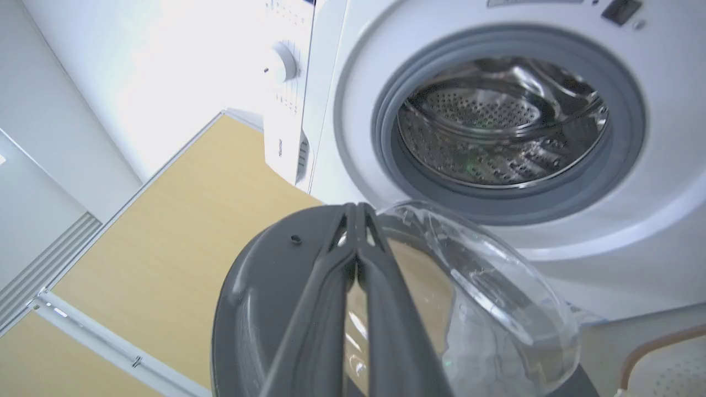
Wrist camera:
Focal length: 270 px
**Question:** Please compute the straight-line distance between the spot at pixel 540,168 and the spot at pixel 290,128. Use cm. Round it. Reply in plain English.
**Answer:** The distance is about 43 centimetres.

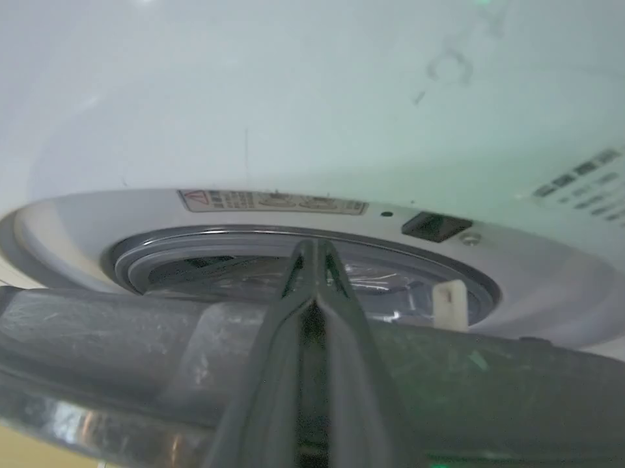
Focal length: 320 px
**Question:** Please compute the straight-line distance between the spot at pixel 284,175 and the spot at pixel 15,49. Use cm. Round it. Reply in plain English.
**Answer:** The distance is about 6 centimetres.

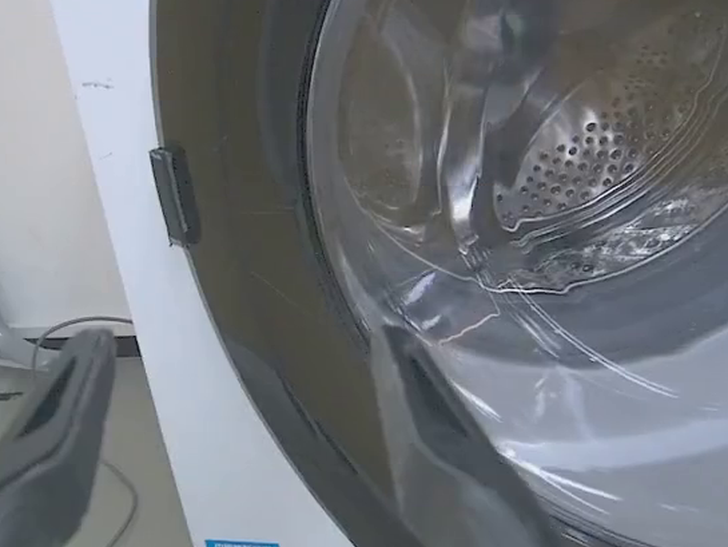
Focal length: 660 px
**Question:** Please compute the straight-line distance between the spot at pixel 11,364 and the spot at pixel 52,269. Use cm. Round it. Reply in plain English.
**Answer:** The distance is about 19 centimetres.

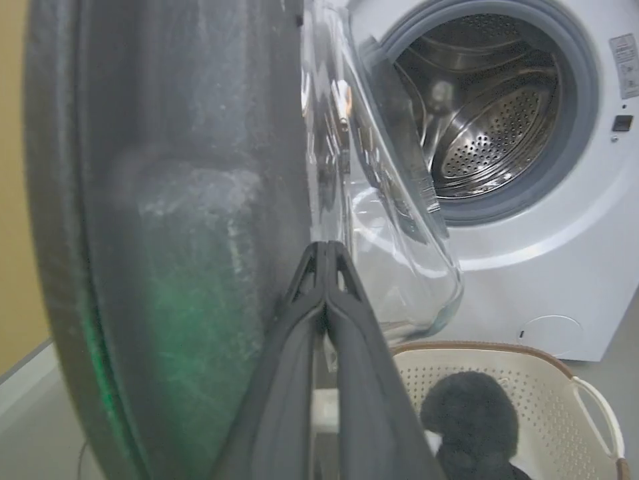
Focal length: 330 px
**Question:** Please compute the straight-line distance between the spot at pixel 482,103 and the spot at pixel 503,285. Use cm. Round it. Reply in plain English.
**Answer:** The distance is about 46 centimetres.

